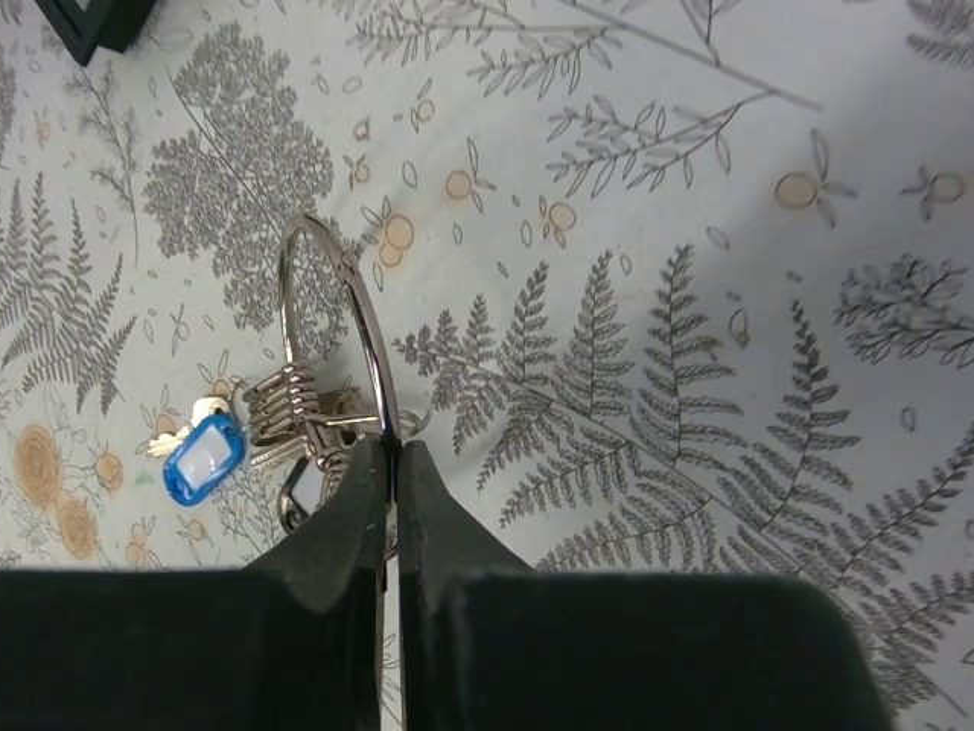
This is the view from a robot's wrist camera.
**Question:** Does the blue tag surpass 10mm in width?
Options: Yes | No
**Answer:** Yes

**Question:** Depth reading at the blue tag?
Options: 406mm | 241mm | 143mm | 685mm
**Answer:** 241mm

